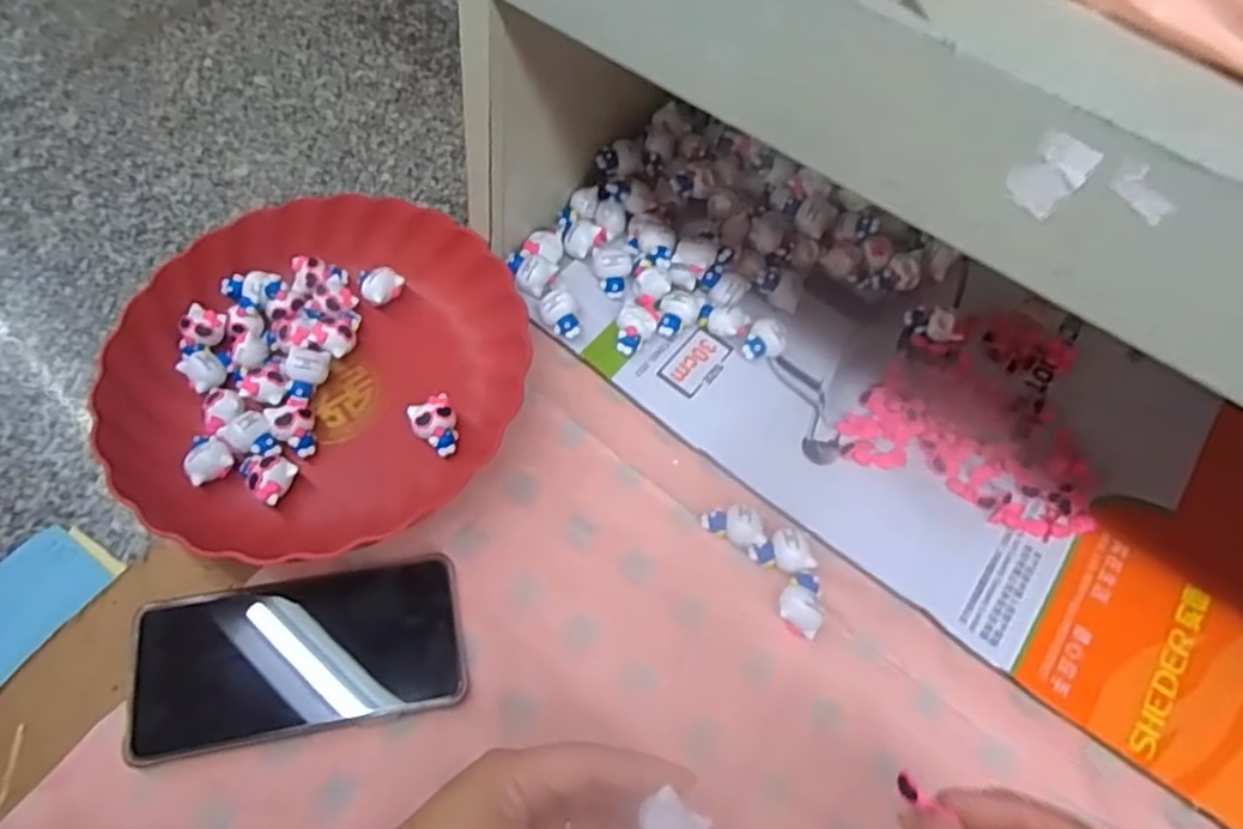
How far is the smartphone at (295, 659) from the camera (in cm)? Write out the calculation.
Opposite edges: (130, 690), (459, 627)
Actual span across the line of sight ≈ 17.4 cm
Span in pixels = √((459 - 130)² + (690 - 627)²) = 335 px
Focal length ≈ 730 px
Depth = focal length · actual span / span in pixels = 730 · 17.4 / 335 = 37.9 cm
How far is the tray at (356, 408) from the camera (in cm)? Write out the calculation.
Opposite edges: (91, 386), (525, 384)
Actual span across the line of sight ≈ 27.0 cm
Span in pixels = √((525 - 91)² + (386 - 384)²) = 434 px
Depth = focal length · actual span / span in pixels = 730 · 27.0 / 434 = 45.4 cm
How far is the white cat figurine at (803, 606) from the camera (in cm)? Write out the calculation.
Opposite edges: (796, 574), (809, 640)
Actual span across the line of sight ≈ 3.7 cm
Span in pixels = √((809 - 796)² + (640 - 574)²) = 67 px
Depth = focal length · actual span / span in pixels = 730 · 3.7 / 67 = 40.3 cm
